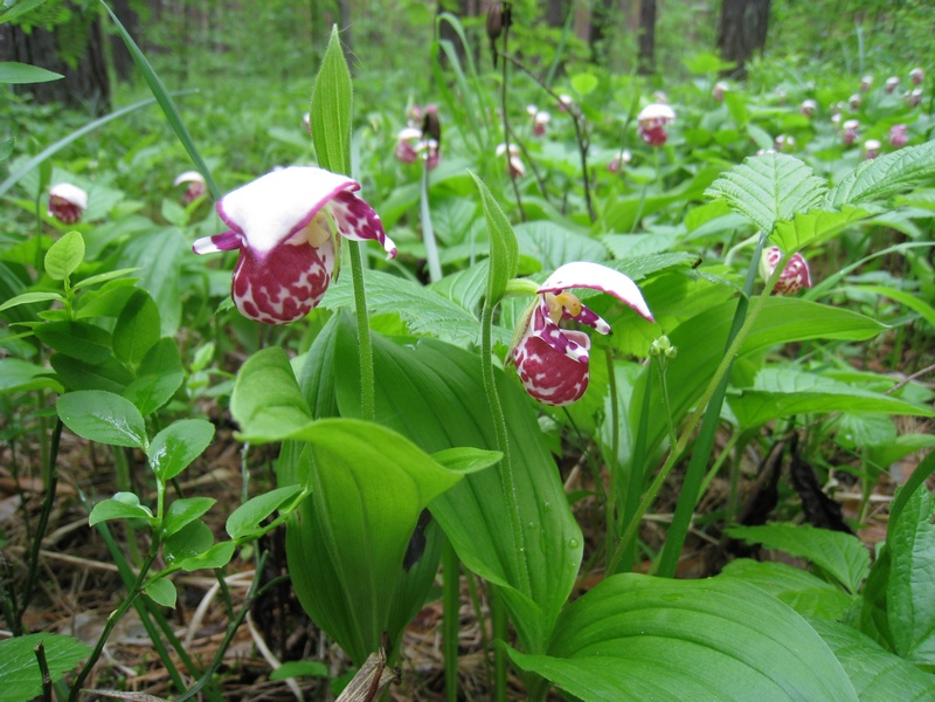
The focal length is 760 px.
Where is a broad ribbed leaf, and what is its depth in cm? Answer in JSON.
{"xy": [478, 501], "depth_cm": 17.5}
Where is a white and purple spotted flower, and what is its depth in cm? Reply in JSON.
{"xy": [290, 239], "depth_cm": 13.3}
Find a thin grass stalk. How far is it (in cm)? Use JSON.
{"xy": [707, 432], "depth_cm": 17.5}
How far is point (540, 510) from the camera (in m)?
0.178
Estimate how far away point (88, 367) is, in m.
0.182
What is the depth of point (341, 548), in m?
0.165
